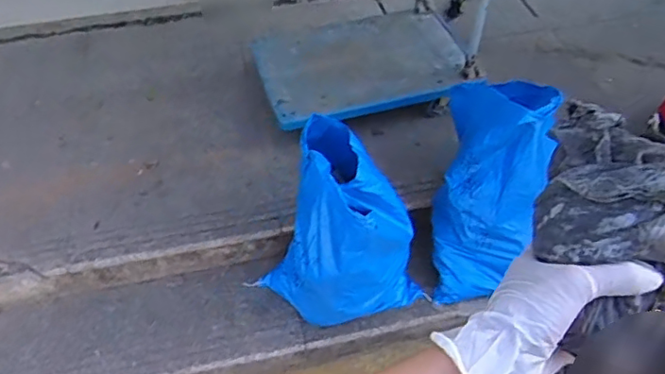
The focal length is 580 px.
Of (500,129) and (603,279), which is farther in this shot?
(500,129)

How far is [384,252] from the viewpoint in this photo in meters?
1.447

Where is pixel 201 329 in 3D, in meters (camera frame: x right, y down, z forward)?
(-0.370, 0.402, 1.649)

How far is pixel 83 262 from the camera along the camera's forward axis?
1.638 m

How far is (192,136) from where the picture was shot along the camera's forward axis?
1.983m

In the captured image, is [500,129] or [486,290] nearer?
[500,129]

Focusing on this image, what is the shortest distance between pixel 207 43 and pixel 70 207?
0.870 meters

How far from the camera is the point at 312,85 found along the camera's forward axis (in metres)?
1.968

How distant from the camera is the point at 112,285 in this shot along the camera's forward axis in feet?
5.645

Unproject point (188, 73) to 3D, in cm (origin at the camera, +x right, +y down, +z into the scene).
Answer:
(-53.9, -42.6, 218.0)

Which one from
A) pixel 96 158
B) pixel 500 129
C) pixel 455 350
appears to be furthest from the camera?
pixel 96 158

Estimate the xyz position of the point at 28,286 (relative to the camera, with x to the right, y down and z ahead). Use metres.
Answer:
(-0.853, 0.280, 1.638)

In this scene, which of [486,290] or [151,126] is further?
[151,126]

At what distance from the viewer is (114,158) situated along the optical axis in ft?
6.203

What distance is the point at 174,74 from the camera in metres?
2.176

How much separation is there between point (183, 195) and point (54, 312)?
48.7cm

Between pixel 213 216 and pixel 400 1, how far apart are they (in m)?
1.289

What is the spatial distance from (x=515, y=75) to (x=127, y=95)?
1.483 m

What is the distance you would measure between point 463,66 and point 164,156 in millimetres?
1040

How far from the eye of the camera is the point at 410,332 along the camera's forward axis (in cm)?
166.8

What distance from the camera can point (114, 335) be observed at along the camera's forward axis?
1626 millimetres

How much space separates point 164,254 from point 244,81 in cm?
78.6

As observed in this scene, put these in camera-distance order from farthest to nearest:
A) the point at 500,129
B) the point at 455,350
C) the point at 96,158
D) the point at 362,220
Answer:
the point at 96,158 > the point at 500,129 > the point at 362,220 > the point at 455,350
